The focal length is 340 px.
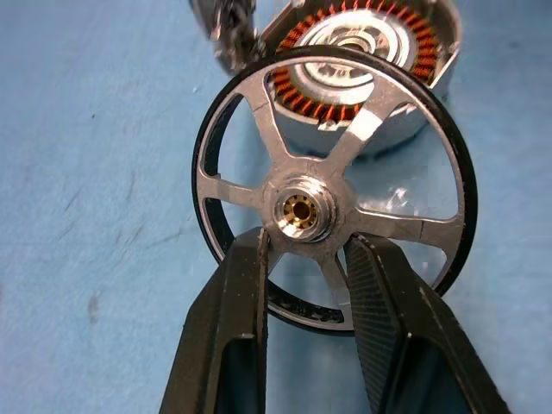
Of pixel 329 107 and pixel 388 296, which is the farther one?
pixel 329 107

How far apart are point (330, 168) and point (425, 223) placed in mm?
35

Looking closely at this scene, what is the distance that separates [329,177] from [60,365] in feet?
0.503

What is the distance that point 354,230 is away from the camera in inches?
3.87

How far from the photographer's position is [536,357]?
111 millimetres

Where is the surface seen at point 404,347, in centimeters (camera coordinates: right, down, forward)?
(2.3, 2.5, 6.1)

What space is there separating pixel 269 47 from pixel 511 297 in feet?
0.489

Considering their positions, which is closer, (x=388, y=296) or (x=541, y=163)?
(x=388, y=296)

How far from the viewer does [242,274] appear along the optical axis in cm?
7.5

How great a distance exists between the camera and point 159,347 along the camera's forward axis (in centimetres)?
14.7

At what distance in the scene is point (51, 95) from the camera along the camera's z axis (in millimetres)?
245

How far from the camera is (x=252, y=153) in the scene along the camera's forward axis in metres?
0.177

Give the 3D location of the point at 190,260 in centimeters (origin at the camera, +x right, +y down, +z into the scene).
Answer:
(-4.1, 2.3, 16.0)

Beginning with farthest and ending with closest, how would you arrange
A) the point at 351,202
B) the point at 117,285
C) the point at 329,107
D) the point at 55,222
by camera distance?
1. the point at 55,222
2. the point at 117,285
3. the point at 329,107
4. the point at 351,202

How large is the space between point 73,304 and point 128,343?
4.0 centimetres

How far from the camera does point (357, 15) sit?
159 mm

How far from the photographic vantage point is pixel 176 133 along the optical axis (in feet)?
0.649

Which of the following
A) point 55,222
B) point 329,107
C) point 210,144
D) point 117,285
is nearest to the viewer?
point 210,144

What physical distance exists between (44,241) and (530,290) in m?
0.232

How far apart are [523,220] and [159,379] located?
16.0 cm

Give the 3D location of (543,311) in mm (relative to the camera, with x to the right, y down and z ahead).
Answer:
(92, 35, 115)

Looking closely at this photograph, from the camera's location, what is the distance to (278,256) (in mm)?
108

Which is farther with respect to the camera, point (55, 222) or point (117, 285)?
point (55, 222)
